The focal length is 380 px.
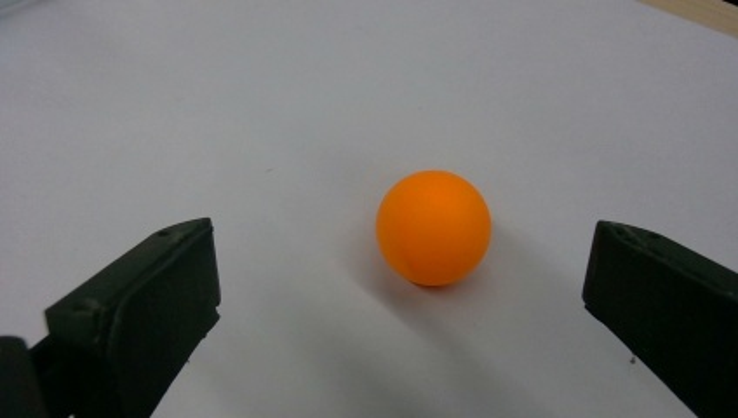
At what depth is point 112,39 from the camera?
0.677 ft

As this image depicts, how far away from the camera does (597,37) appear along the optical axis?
224 millimetres

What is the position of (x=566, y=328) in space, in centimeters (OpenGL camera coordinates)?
(7.3, -4.4, -13.9)

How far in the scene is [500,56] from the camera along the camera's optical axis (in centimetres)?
21.2

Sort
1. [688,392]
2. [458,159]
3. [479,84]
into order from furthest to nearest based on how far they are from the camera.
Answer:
[479,84] > [458,159] > [688,392]

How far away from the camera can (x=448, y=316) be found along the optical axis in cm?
14.0

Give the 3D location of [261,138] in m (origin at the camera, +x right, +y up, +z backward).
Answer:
(-0.050, 0.033, -0.177)

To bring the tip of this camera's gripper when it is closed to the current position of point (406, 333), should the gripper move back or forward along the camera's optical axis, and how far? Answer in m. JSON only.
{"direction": "forward", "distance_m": 0.024}

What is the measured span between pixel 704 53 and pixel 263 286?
0.904ft

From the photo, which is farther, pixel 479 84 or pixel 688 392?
pixel 479 84

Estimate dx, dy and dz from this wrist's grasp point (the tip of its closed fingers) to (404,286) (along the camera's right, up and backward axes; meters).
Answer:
(0.005, -0.023, -0.032)

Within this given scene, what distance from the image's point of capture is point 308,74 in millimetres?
199

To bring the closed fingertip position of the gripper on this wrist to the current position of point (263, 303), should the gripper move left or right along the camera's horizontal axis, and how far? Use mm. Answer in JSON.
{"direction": "left", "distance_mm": 47}

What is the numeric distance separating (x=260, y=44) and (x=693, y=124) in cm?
23.2

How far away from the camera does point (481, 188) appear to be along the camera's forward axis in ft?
0.55

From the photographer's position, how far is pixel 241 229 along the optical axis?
0.15 metres

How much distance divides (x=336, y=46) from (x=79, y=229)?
5.98 inches

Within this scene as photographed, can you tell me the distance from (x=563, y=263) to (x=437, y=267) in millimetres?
64

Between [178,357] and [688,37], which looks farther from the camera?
[688,37]

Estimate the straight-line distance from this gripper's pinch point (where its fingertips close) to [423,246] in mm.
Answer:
13

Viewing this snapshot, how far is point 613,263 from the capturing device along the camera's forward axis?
0.08 m

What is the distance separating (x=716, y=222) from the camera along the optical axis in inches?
6.48

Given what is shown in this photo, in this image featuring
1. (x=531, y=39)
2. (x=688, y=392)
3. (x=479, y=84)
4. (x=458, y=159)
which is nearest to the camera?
(x=688, y=392)

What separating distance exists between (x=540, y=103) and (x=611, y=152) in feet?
0.14

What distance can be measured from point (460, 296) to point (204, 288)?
3.81 inches

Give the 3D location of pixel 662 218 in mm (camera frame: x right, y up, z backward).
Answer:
(129, -4, -164)

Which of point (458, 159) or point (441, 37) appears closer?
point (458, 159)
